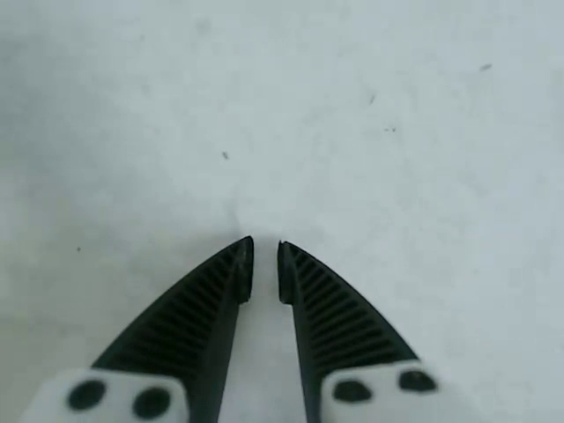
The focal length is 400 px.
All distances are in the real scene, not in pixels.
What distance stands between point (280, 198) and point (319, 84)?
0.042m

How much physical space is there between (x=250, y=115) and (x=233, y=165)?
0.018 metres

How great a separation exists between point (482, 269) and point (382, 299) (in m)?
0.038

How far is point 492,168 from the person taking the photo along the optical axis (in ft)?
0.459

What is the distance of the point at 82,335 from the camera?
149mm

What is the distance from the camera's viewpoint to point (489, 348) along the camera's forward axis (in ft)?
0.493

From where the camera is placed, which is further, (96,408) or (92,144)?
(92,144)

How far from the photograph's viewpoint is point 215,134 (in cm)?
13.8

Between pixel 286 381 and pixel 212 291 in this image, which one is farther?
pixel 286 381

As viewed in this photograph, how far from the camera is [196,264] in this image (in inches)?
5.66

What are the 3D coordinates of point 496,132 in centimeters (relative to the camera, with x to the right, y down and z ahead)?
(7.2, -2.7, 13.8)

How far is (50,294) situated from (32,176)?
4.3 centimetres

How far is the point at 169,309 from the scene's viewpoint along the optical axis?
0.329 feet

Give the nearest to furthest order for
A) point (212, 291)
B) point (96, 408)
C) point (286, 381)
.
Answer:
point (96, 408) → point (212, 291) → point (286, 381)

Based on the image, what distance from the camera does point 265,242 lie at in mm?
144

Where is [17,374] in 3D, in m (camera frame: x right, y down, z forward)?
(-0.104, 0.062, 0.151)

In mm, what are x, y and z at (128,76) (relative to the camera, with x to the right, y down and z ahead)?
(-55, -46, 135)

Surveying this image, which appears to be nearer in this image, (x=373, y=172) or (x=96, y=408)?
(x=96, y=408)

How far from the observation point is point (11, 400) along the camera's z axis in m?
0.152

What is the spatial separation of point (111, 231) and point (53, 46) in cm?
6.5

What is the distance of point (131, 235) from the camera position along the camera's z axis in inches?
5.63

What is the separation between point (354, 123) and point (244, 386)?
106 mm

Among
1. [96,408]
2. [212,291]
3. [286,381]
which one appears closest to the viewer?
[96,408]
